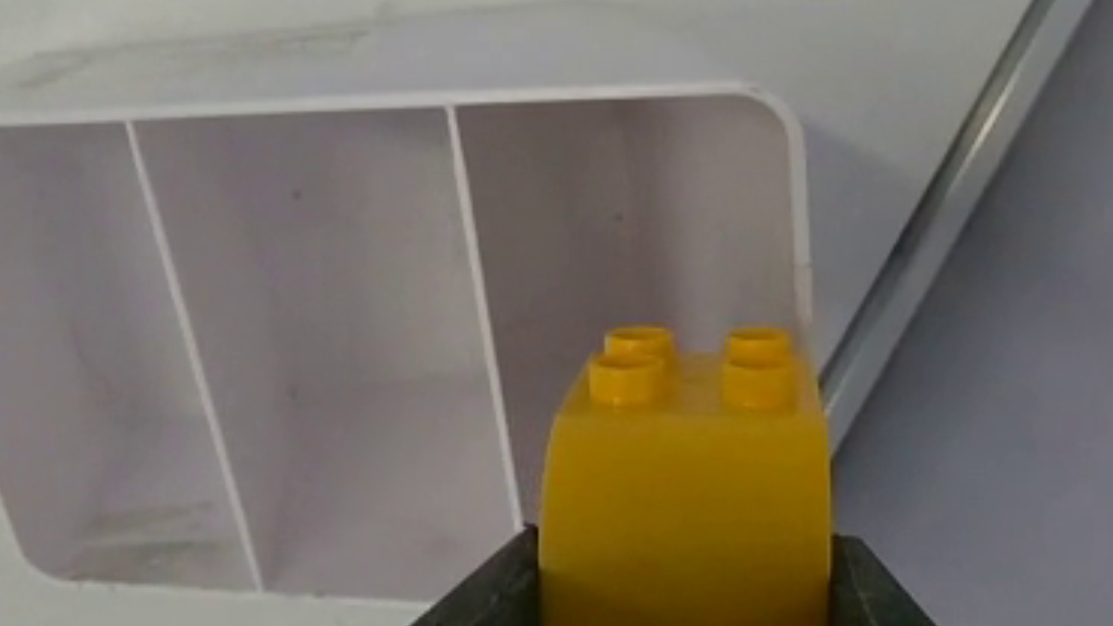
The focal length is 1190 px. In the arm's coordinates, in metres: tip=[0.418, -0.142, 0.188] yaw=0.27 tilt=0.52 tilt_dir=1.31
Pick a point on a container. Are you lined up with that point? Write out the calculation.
Container: at (31, 335)
Going straight down, the gripper lands at: (688, 552)
Offset right in the image ≈ -0.111 m
Offset up in the image ≈ -0.011 m, ignoring height (the point only appears above the landing spot because of the viewpoint)
Image right, in the arm's axes = (cos(yaw), sin(yaw)) = (cos(0.27), sin(0.27)) = (0.964, 0.267)
Image up, in the arm's axes = (-sin(yaw), cos(yaw)) = (-0.267, 0.964)
Move = offset right × image right + offset up × image up = -0.111 × (0.964, 0.267) + (-0.011) × (-0.267, 0.964) = (-0.104, -0.040) m
Goal = tip + move = (0.418, -0.142) + (-0.104, -0.040) = (0.314, -0.182) m
Distance to move = √((-0.104)² + (-0.040)²) = 0.111 m
Lined up (within 0.02 m)? 0.111 ≥ 0.02, so no
